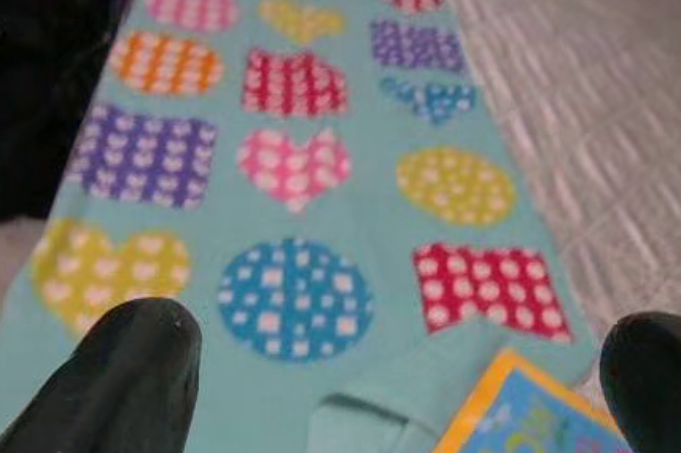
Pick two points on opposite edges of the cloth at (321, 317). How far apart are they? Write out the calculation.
Actual size: about 36.1 cm
Edge pixels: (56, 208), (473, 381)
Apparent size = sqrt((473 - 56)^2 + (381 - 208)^2) = 451 px
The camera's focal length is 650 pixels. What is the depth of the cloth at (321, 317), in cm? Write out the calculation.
Distance from the camera = focal length * actual size / apparent size = 650 * 36.1 / 451 = 52.0 cm
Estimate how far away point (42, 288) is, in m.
0.47
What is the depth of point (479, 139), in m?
0.74
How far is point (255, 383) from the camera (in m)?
0.46
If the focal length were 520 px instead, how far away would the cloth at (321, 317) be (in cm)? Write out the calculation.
Distance from the camera = focal length * actual size / apparent size = 520 * 36.1 / 451 = 41.6 cm
